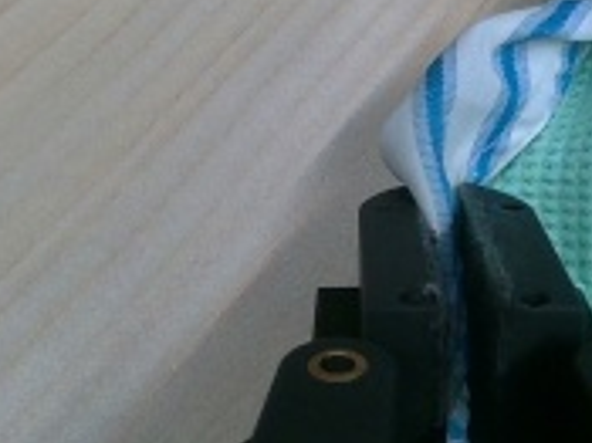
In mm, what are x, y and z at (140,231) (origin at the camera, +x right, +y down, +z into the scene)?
(-24, 2, 121)

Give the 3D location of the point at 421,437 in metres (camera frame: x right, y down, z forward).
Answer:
(0.013, 0.023, 0.076)

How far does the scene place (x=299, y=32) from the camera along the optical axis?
132 millimetres

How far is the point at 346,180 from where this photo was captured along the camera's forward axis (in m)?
0.123

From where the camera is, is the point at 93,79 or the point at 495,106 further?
the point at 93,79

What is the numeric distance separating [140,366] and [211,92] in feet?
0.154

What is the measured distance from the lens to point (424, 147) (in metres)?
0.092

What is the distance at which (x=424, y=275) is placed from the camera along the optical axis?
80mm

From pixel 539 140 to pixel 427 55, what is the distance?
1.54 inches

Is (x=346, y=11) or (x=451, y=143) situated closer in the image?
(x=451, y=143)

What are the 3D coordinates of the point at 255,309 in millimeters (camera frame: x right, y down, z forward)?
(-6, 14, 117)

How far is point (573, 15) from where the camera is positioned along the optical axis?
0.357 feet

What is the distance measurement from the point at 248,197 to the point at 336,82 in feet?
0.085

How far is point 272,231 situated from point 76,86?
0.043 m

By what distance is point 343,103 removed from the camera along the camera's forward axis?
127mm

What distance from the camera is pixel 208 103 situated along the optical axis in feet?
0.419

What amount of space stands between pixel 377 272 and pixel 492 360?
1.6cm

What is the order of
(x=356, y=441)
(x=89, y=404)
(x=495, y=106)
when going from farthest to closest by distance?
(x=89, y=404)
(x=495, y=106)
(x=356, y=441)

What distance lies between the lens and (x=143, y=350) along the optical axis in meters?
0.116

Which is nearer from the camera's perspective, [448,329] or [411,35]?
[448,329]

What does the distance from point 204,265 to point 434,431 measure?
5.4 centimetres

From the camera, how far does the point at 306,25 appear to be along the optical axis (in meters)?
0.132

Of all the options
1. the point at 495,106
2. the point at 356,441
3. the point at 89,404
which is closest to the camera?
the point at 356,441
